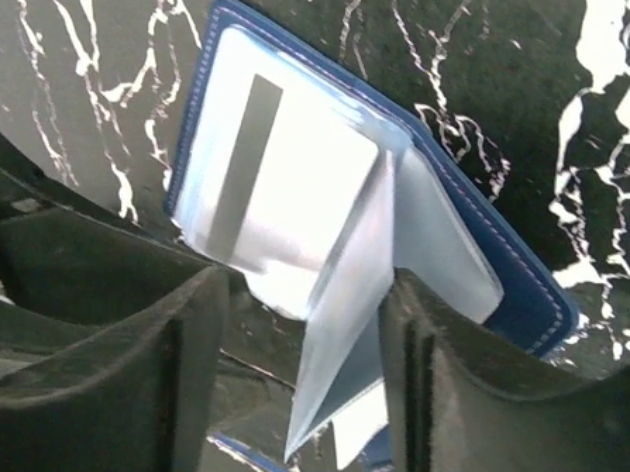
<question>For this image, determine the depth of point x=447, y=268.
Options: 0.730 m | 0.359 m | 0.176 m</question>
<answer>0.176 m</answer>
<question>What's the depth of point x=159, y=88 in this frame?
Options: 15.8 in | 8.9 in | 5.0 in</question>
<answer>8.9 in</answer>
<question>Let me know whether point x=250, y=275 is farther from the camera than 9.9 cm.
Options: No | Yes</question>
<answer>Yes</answer>
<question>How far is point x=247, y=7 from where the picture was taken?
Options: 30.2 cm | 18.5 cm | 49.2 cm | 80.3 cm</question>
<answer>18.5 cm</answer>
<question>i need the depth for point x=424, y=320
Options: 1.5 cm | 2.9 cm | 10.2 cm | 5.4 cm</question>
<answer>10.2 cm</answer>
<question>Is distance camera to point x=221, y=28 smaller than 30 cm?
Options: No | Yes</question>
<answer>Yes</answer>
